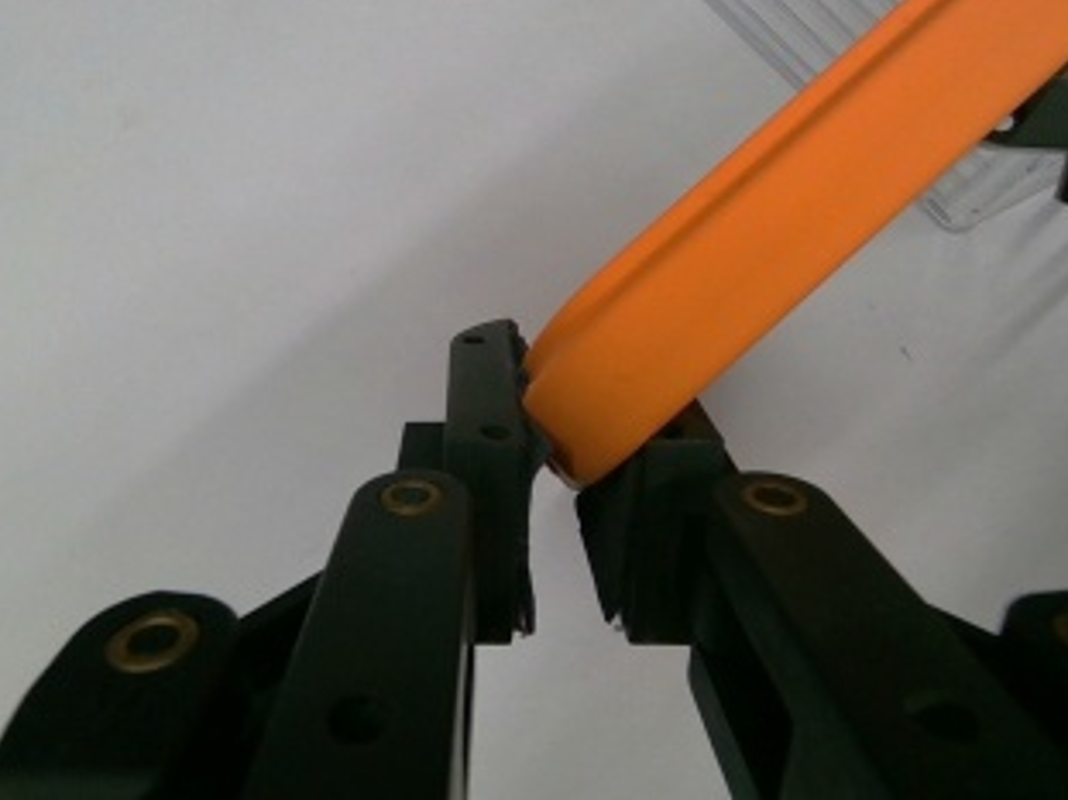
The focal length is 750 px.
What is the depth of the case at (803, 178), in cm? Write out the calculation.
Physical span ≈ 1.8 cm
Opposite edges: (760, 130), (863, 244)
Span in pixels = √((863 − 760)² + (244 − 130)²) = 154 px
Distance = focal length × physical span ÷ span in pixels = 750 × 1.8 ÷ 154 = 8.8 cm
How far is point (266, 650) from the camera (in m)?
0.066
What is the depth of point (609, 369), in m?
0.091
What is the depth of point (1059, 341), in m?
0.249
